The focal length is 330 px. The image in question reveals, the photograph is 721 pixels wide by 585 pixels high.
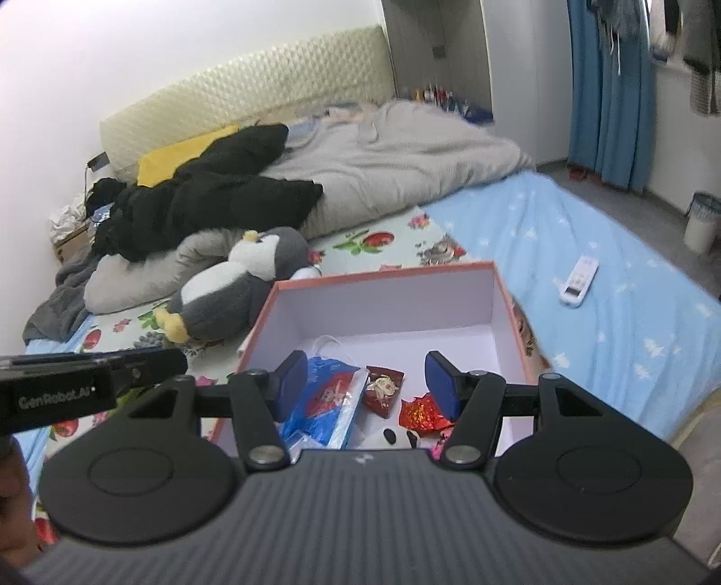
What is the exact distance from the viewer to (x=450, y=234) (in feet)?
2.26

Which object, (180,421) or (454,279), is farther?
(454,279)

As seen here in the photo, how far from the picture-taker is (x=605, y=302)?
44.9 centimetres

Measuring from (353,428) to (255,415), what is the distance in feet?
1.13

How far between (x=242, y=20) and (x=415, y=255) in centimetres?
183.5

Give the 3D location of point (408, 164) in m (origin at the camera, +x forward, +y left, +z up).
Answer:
(0.851, -0.113, 0.304)

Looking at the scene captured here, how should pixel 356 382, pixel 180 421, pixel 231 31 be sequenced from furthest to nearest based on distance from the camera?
1. pixel 231 31
2. pixel 356 382
3. pixel 180 421

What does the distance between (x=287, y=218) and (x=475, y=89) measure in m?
1.68

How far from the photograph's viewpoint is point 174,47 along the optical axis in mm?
1373

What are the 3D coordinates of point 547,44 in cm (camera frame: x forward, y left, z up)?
(146.6, -112.4, 144.9)

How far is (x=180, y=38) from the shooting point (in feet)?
4.44

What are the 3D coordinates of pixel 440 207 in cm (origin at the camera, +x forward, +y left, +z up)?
(78.0, -18.0, 16.9)

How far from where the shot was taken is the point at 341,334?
20.39 inches

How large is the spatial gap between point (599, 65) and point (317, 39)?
177.6 centimetres

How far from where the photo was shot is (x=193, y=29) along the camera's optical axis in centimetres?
135.5

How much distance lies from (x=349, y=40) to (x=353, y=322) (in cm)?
183.1

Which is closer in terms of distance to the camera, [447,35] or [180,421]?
[180,421]

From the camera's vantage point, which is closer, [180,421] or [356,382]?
[180,421]

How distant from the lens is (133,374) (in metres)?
0.13

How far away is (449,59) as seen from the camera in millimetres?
1794

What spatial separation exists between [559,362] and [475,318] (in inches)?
5.64

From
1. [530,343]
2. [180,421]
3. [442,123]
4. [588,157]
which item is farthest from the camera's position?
[588,157]

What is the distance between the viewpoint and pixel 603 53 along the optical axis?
1321 mm
